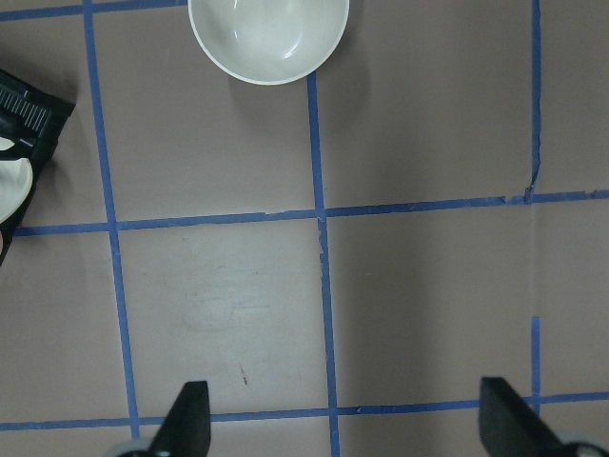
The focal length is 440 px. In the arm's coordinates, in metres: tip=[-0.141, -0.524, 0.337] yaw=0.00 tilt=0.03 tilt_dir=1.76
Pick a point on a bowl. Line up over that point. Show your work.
Bowl: at (268, 32)
Going straight down, the gripper lands at: (322, 256)
Error right in the image ≈ -0.052 m
Error up in the image ≈ 0.243 m
Image right, in the arm's axes = (cos(yaw), sin(yaw)) = (cos(0.00), sin(0.00)) = (1.000, 0.000)
Image up, in the arm's axes = (-sin(yaw), cos(yaw)) = (0.000, 1.000)
Move = error right × image right + error up × image up = -0.052 × (1.000, 0.000) + 0.243 × (0.000, 1.000) = (-0.052, 0.243) m
New position = tip + move = (-0.141, -0.524) + (-0.052, 0.243) = (-0.193, -0.281) m
Distance to move = √((-0.052)² + 0.243²) = 0.249 m
Lined up to begin with (within 0.02 m)? 0.249 ≥ 0.02, so no
